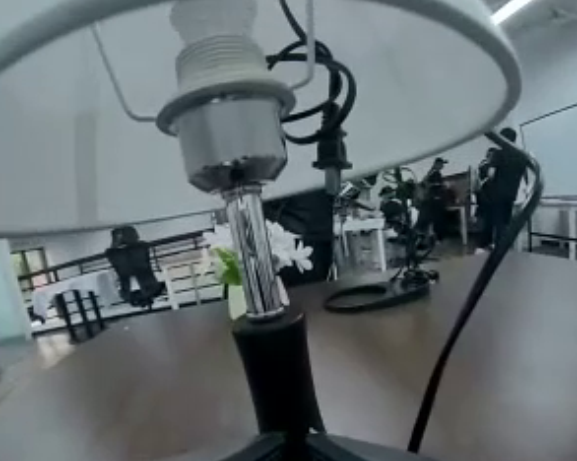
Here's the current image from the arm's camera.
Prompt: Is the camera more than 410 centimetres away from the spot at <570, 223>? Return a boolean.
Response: false

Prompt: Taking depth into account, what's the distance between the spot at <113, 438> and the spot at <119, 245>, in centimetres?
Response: 317

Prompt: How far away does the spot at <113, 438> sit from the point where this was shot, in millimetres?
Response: 219

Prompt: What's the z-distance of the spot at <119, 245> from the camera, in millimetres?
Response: 2946

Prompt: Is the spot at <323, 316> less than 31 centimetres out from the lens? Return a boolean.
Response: false

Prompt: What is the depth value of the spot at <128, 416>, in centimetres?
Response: 26

